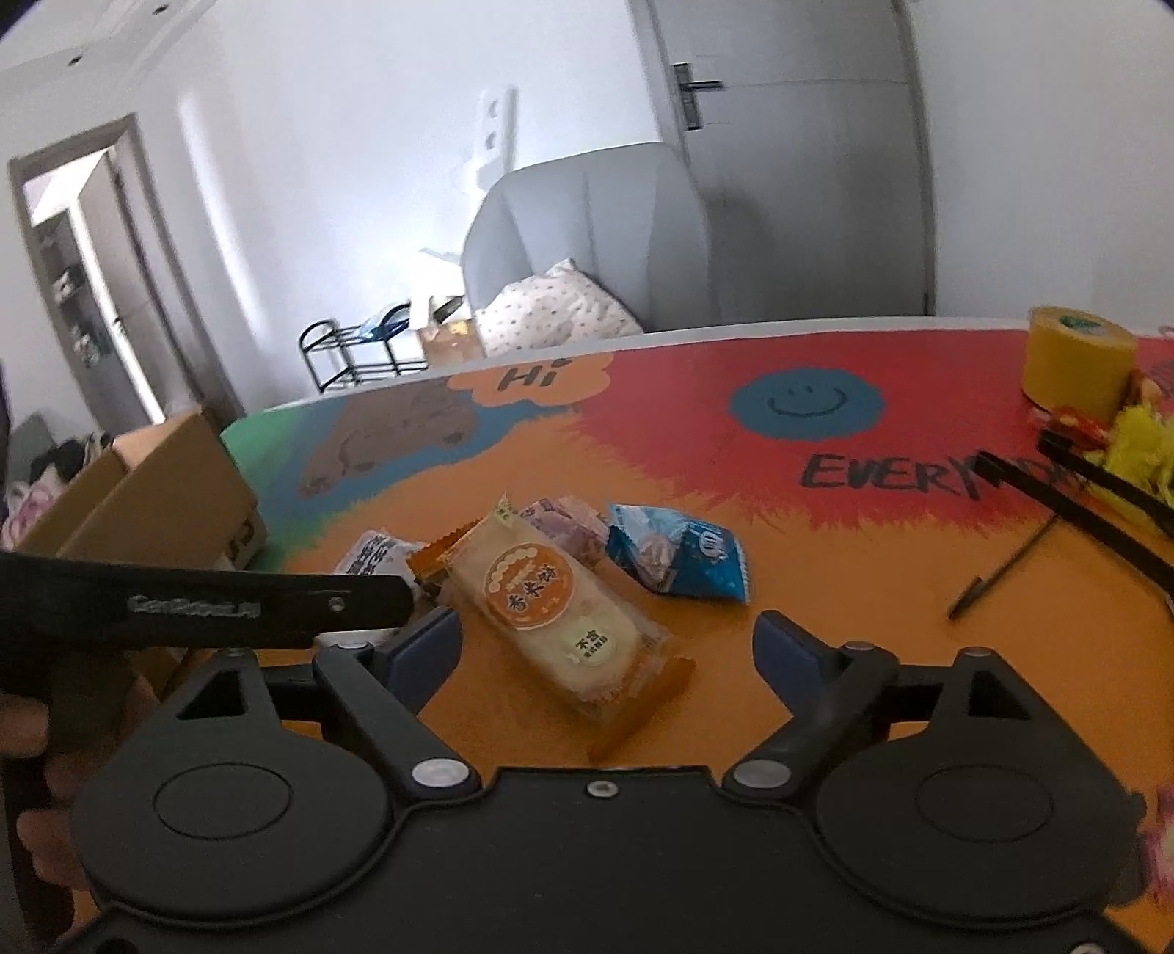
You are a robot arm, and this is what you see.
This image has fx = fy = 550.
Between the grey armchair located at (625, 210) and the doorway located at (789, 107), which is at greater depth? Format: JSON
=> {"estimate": "doorway"}
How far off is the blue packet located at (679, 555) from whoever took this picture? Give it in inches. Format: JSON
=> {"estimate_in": 8}
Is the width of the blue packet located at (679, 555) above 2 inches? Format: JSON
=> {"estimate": false}
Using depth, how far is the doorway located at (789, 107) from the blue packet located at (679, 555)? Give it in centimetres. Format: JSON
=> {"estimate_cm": 174}
